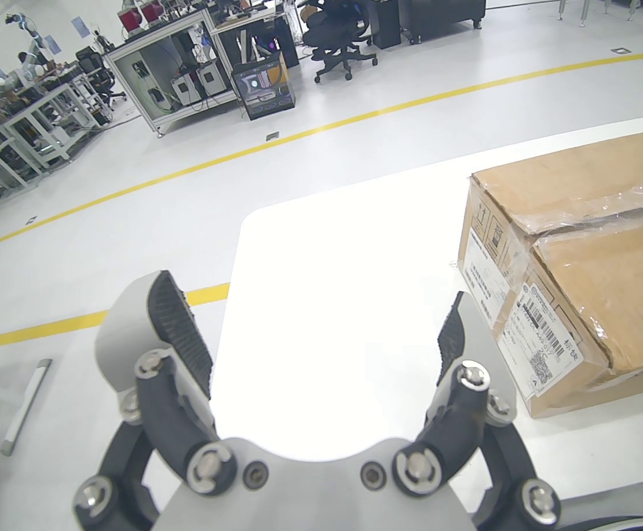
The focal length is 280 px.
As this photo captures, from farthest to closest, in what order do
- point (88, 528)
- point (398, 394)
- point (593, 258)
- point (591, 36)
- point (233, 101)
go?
point (233, 101) → point (591, 36) → point (398, 394) → point (593, 258) → point (88, 528)

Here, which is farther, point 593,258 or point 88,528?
point 593,258

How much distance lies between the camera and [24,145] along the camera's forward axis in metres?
3.258

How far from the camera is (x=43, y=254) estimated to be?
211.4cm

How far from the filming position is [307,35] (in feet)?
9.145

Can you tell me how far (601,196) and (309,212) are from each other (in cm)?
46.8

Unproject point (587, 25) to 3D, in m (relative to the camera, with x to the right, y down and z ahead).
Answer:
(2.470, -2.236, 2.373)

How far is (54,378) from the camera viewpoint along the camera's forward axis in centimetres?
125.0

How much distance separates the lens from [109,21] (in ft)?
12.584

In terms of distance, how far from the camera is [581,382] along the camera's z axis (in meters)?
0.202

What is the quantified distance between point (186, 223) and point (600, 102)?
2742 millimetres

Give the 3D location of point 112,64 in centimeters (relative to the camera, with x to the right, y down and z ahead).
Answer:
(-205.6, -198.0, 261.1)

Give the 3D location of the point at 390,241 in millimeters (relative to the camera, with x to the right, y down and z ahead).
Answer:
(122, -42, 497)

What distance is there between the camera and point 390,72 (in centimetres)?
266.6

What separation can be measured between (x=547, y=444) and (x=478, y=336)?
0.288 metres

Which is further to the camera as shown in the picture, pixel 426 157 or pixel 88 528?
pixel 426 157

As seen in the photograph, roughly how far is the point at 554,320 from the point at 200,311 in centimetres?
134.9

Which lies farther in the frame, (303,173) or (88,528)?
(303,173)

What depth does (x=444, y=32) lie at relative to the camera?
3.042 meters

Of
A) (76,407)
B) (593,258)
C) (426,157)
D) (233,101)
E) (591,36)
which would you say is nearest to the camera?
(593,258)

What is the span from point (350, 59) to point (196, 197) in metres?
2.468

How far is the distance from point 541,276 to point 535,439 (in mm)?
179

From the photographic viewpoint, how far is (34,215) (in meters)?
2.712
